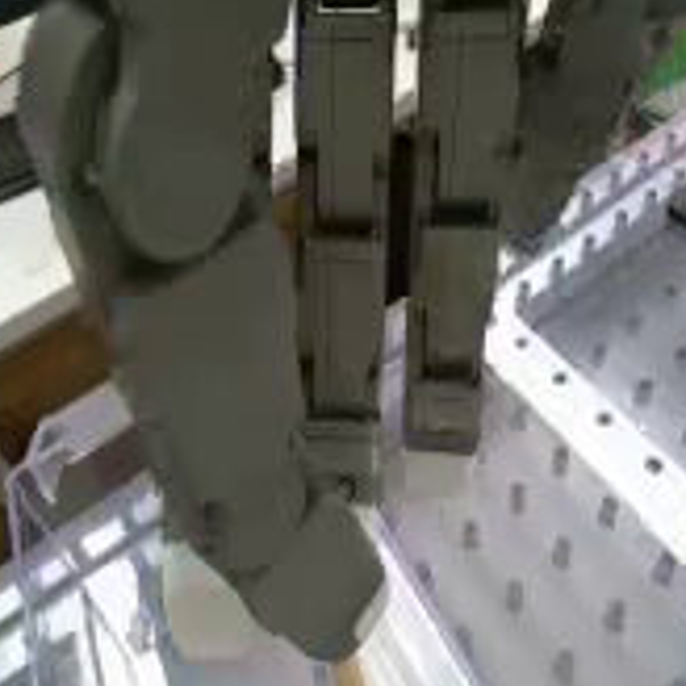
pixel [131, 625] depth (from camera): 9.1 inches.
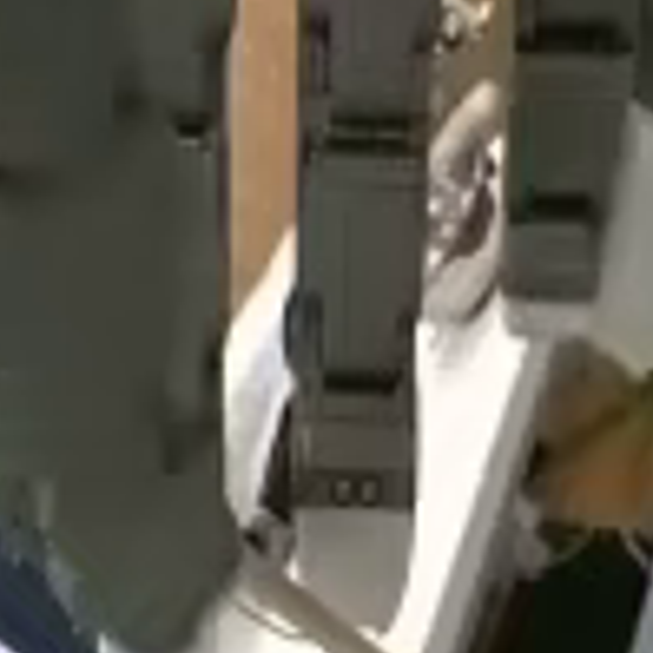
pixel [623, 260] depth (from camera): 26.2 inches.
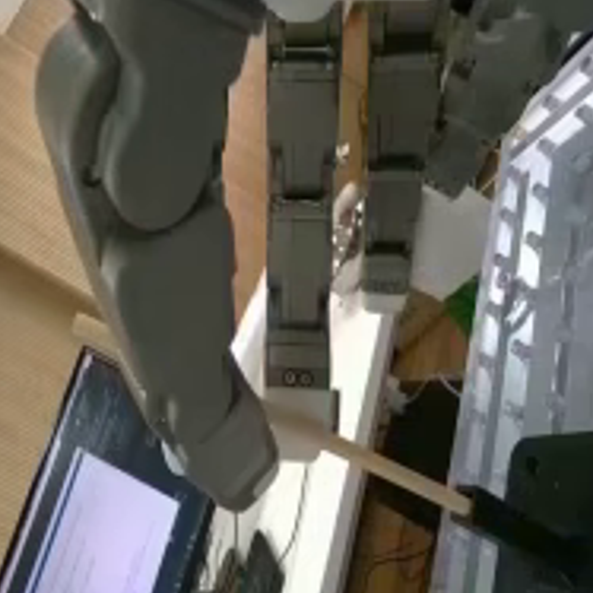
pixel [1, 515] depth (from camera): 84.2 inches.
